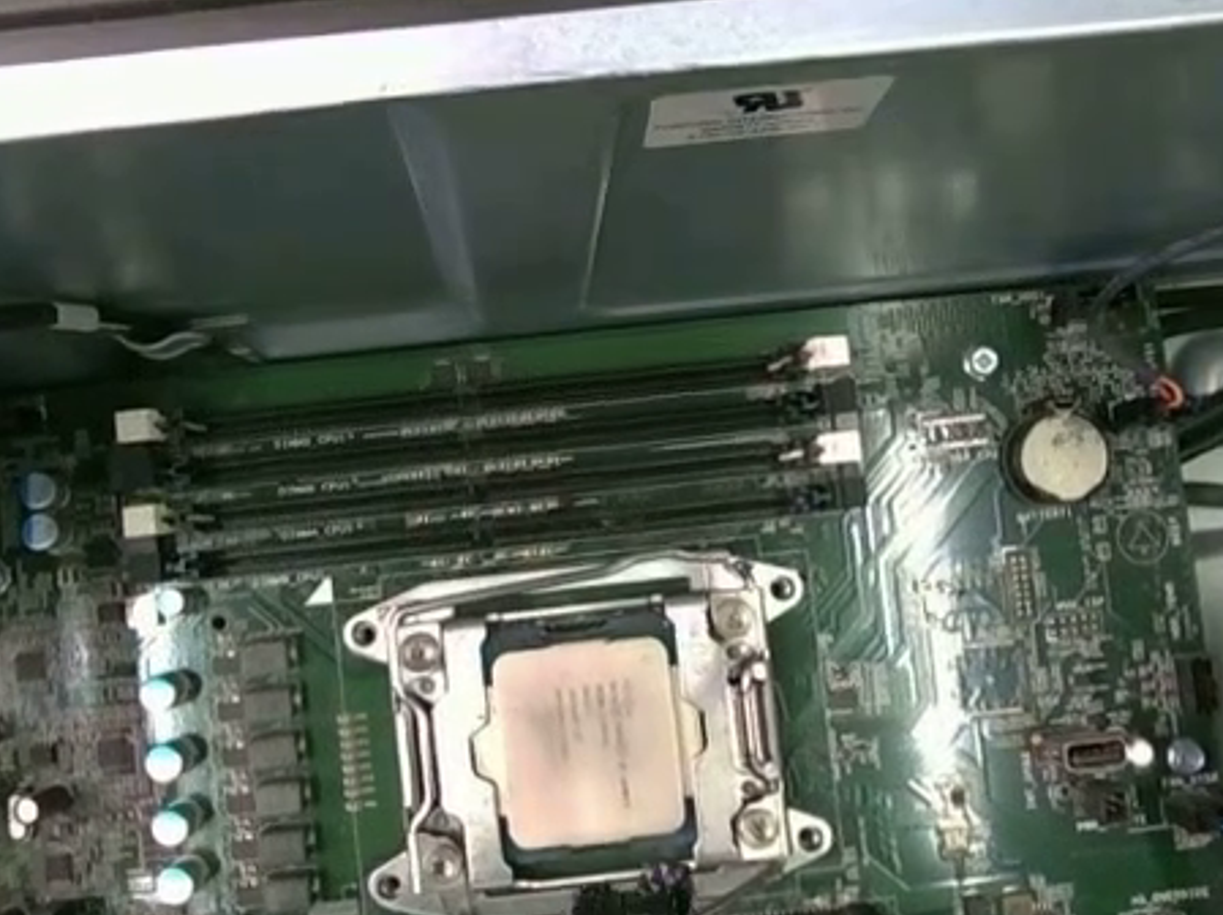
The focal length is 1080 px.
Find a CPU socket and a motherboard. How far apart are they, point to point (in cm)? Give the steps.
CPU socket: at (589, 725), depth ≈ 23.5 cm
Motherboard: at (309, 668), depth ≈ 24.2 cm
Offset across the image ≈ 6.4 cm
Depth offset = 24.2 - 23.5 = 0.7 cm
Straight-line distance = √(offset across the image² + depth offset²) = √(6.4² + 0.7²) = 6.4 cm
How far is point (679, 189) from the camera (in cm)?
16.7
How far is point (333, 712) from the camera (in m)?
0.242
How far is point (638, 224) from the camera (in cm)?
18.2
